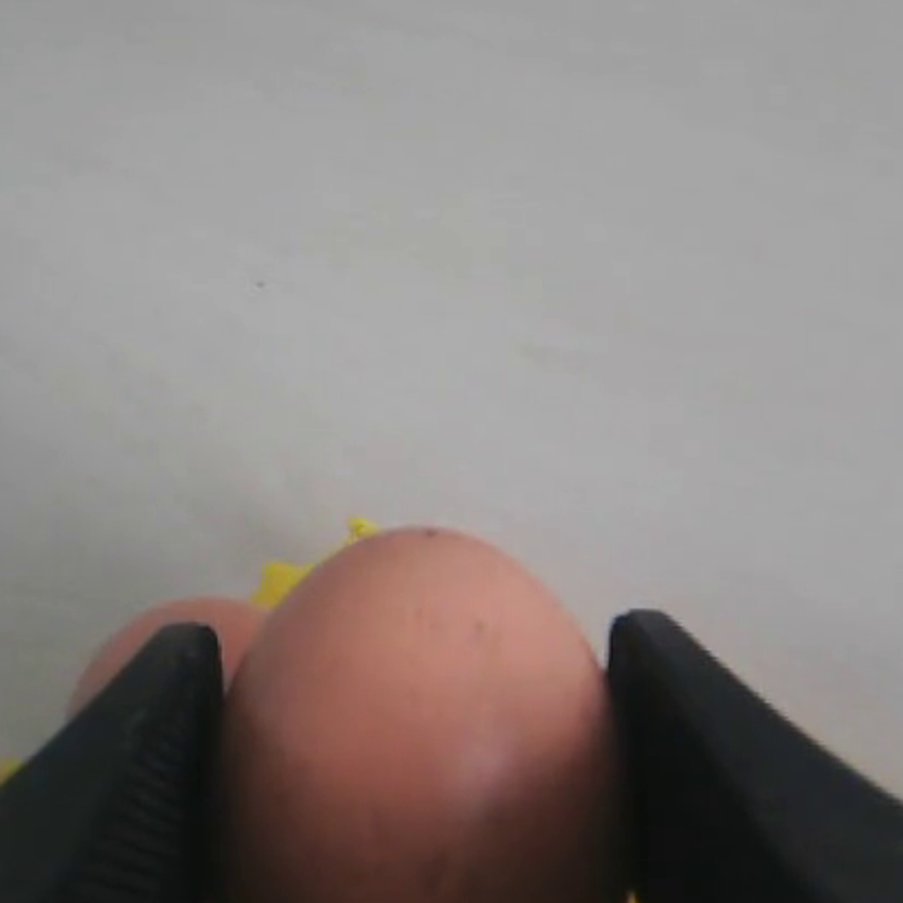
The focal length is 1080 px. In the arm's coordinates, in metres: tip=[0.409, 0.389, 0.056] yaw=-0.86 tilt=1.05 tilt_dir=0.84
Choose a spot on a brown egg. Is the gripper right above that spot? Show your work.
Brown egg: at (420, 759)
Where the gripper would land: (412, 700)
Error right in the picture: about 0.005 m
Error up in the picture: about -0.015 m
Picture right, in the arm's axes = (cos(yaw), sin(yaw)) = (cos(-0.86), sin(-0.86)) = (0.652, -0.758)
Picture up, in the arm's axes = (-sin(yaw), cos(yaw)) = (0.758, 0.652)
Move = error right * picture right + error up * picture up = 0.005 * (0.652, -0.758) + (-0.015) * (0.758, 0.652) = (-0.008, -0.014) m
New position = tip + move = (0.409, 0.389) + (-0.008, -0.014) = (0.401, 0.375) m
Length of the move = sqrt((-0.008)^2 + (-0.014)^2) = 0.016 m
Lined up (within 0.02 m)? 0.016 < 0.02, so yes
